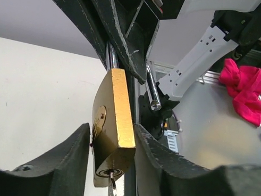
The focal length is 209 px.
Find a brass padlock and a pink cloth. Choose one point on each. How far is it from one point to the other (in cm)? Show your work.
Brass padlock: pixel (120, 110), depth ≈ 10.8 cm
Pink cloth: pixel (244, 90), depth ≈ 80.8 cm
Offset across the image ≈ 51.4 cm
Depth offset = 80.8 - 10.8 = 70.0 cm
Distance = √(offset across the image² + depth offset²) = √(51.4² + 70.0²) = 86.8 cm
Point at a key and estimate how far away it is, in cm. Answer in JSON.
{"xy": [112, 185], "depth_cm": 12.4}
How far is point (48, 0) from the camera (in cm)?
69.2
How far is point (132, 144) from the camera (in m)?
0.099
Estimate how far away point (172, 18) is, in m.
0.288
